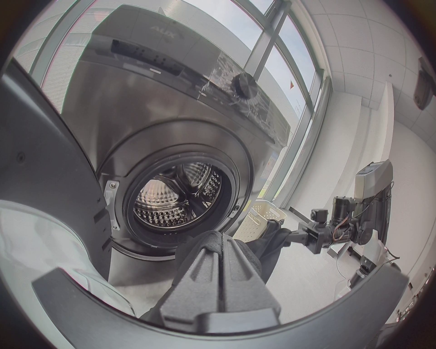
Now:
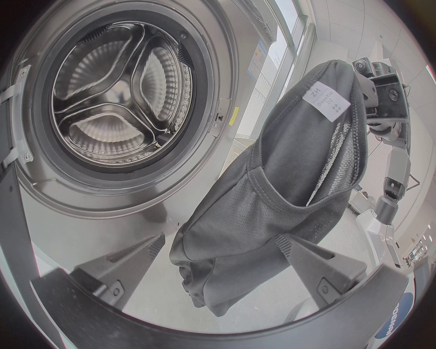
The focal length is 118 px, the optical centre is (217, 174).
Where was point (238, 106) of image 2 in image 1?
[250, 198]
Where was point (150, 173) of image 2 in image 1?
[187, 240]
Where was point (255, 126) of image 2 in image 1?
[272, 180]
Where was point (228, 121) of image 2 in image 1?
[242, 208]
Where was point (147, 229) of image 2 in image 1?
[172, 269]
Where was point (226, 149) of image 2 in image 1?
[239, 223]
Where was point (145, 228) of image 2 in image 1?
[171, 268]
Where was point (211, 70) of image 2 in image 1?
[234, 185]
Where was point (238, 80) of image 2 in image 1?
[253, 184]
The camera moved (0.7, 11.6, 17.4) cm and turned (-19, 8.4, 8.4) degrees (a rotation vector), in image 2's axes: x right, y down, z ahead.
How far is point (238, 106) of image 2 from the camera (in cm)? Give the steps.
Same point in image 1: (250, 198)
Lens distortion: too large to triangulate
Depth ≈ 29.8 cm
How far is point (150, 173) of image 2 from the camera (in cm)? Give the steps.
Same point in image 1: (187, 240)
Lens distortion: too large to triangulate
Depth ≈ 23.6 cm
